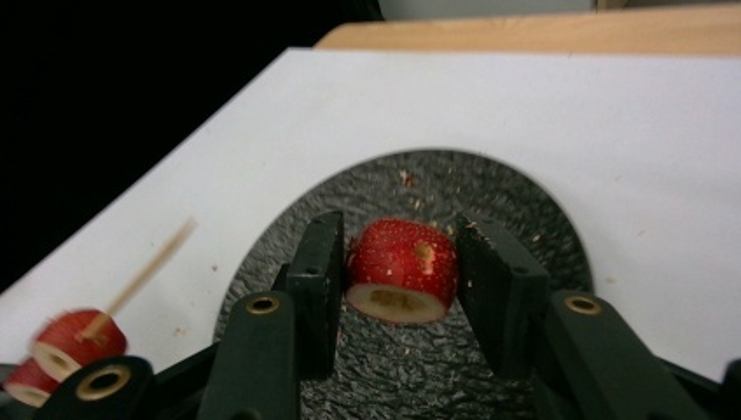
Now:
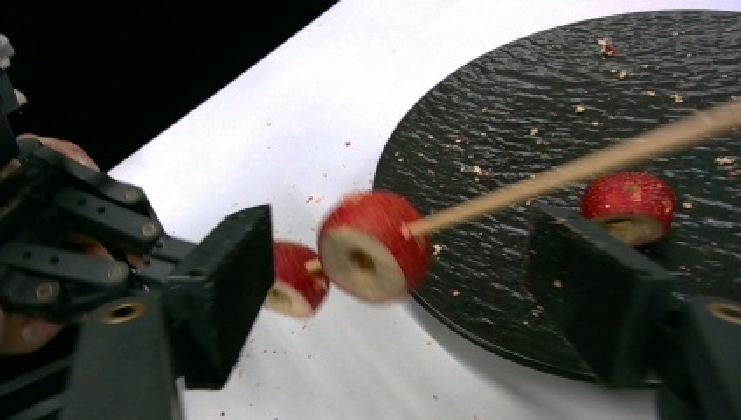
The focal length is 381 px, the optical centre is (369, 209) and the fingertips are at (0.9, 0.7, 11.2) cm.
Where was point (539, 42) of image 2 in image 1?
[360, 170]
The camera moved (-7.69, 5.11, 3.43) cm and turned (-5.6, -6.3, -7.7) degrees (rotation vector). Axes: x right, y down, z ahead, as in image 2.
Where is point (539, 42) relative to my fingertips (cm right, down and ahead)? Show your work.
Same point in image 1: (360, 170)
Lens distortion: small
Without the rotation = (360, 170) rotated by (5.6, 6.3, 7.7) degrees = (410, 134)
Shift in x = 410 - 539 = -129 px
Pixels from centre = 410 - 369 = 41 px
Depth = (focal length * move right - pixels from centre * move ahead) / shift = (381 * (-7.69) - 41 * 3.43) / (-129) = (-2929.89 - 140.63) / (-129) = -3070.52 / (-129) = 23.8 cm
Right of the camera = (x - centre x) * depth / focal length = (539 - 369) * 23.8 / 381 = 10.6 cm
Down from the camera = (y - centre y) * depth / focal length = (42 - 209) * 23.8 / 381 = -10.4 cm
From the fingertips = (right, down, depth) - fingertips = (10.6, -10.4, 23.8) - (0.9, 0.7, 11.2) = (9.7, -11.1, 12.6) cm
Between the fingers? no
